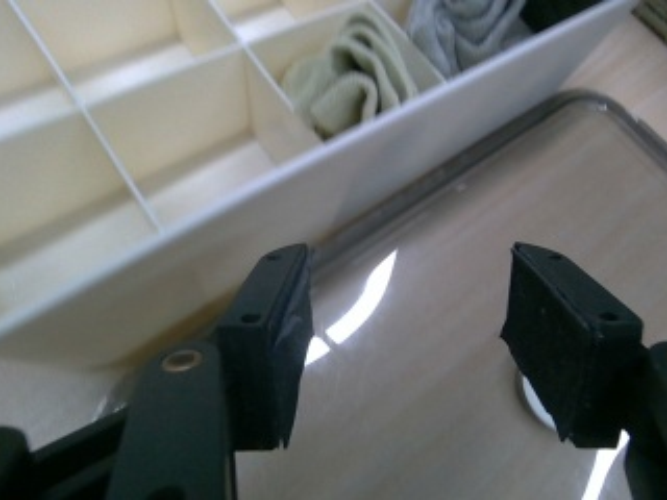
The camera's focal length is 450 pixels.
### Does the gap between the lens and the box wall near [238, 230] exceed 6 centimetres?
Yep.

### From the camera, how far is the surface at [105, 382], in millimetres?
Roughly 160 millimetres.

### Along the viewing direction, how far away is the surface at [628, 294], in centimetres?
Estimated at 20.0 centimetres.

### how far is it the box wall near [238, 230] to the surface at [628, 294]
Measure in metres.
approx 0.181 metres

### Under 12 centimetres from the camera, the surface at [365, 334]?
Nope.

